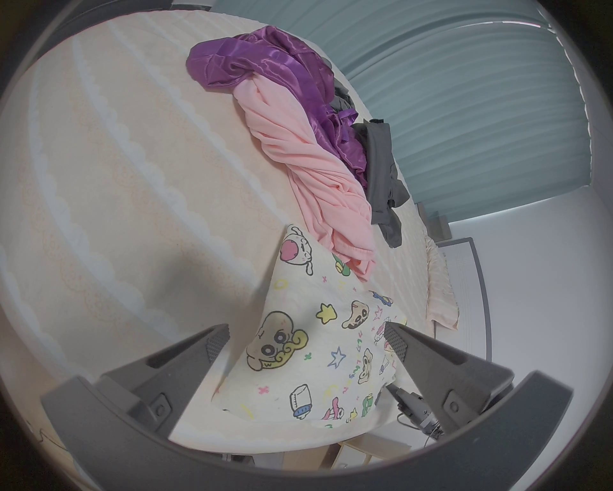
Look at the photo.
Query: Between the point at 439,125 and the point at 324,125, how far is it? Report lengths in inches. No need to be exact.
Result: 56 inches
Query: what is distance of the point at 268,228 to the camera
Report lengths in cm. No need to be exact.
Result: 17 centimeters
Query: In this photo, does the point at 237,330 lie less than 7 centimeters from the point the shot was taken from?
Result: Nope
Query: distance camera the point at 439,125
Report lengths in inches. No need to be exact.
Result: 35 inches
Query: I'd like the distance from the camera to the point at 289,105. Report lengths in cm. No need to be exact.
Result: 17 centimeters
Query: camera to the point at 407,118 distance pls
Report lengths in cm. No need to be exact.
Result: 98 centimeters
